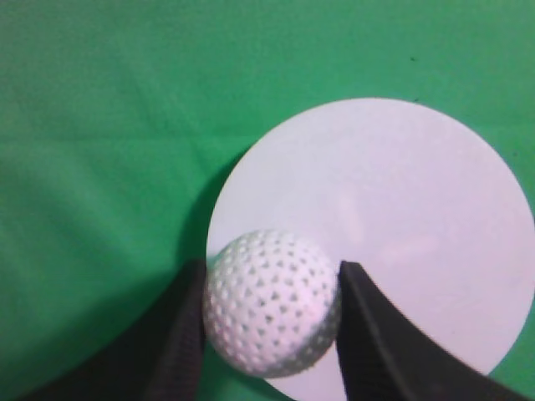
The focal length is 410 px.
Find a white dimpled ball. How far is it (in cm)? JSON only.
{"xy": [272, 303], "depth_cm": 10.0}
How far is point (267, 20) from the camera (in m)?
0.17
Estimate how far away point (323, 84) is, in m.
0.17
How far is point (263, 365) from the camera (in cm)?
10.1
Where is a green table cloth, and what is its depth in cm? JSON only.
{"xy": [101, 150], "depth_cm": 19.5}
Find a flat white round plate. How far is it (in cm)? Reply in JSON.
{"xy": [393, 217], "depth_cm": 15.6}
